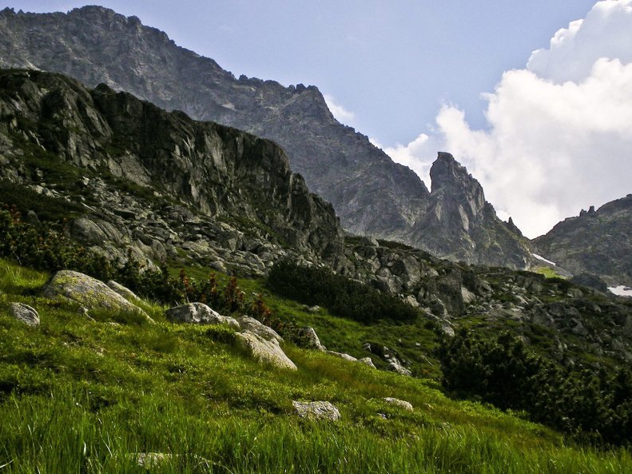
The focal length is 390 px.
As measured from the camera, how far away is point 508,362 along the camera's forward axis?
57.7 ft

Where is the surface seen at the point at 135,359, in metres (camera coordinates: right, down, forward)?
(-3.80, 2.58, 8.22)

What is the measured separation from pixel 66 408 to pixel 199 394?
388 cm

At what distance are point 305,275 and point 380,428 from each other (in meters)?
41.3

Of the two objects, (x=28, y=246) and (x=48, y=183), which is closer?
(x=28, y=246)

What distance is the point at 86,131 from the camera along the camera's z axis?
7715 centimetres

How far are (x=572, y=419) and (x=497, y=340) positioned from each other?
4.96m

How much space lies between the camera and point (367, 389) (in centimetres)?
1134

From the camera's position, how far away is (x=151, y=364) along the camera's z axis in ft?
26.8

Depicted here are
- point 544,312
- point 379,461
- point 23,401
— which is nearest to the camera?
point 379,461

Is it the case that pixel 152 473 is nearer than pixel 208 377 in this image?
Yes

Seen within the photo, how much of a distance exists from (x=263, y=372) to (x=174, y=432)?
680cm

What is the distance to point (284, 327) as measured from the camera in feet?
70.9

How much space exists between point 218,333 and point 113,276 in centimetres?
890

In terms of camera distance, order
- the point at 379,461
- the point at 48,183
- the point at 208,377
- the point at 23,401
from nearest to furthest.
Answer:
the point at 379,461, the point at 23,401, the point at 208,377, the point at 48,183

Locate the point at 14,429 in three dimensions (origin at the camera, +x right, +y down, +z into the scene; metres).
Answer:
(-2.08, 1.33, 2.69)

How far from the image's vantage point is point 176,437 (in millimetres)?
3089

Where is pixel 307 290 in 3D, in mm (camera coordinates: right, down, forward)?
(-1034, 6248, 45491)

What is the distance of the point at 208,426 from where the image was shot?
3648mm

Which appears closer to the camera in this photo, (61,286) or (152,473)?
(152,473)

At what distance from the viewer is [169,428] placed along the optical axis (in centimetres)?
333

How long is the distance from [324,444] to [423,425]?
6053mm

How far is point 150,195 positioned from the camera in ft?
219
